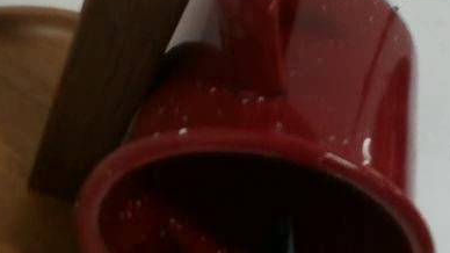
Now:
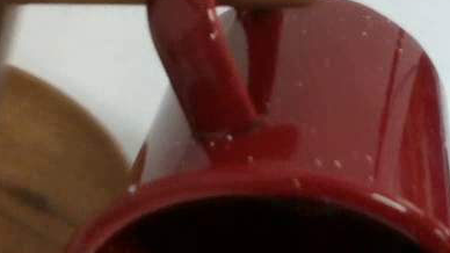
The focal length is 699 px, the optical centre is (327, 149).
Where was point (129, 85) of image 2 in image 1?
hidden
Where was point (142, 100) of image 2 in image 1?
hidden
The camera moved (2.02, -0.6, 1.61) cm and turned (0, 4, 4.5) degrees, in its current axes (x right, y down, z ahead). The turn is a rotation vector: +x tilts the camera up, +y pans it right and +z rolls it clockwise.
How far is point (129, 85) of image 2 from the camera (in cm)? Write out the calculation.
Same point in image 1: hidden, so can't triangulate
Estimated depth ≈ 32.1 cm
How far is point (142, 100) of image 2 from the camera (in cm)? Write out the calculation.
Same point in image 1: hidden, so can't triangulate
Estimated depth ≈ 31.9 cm
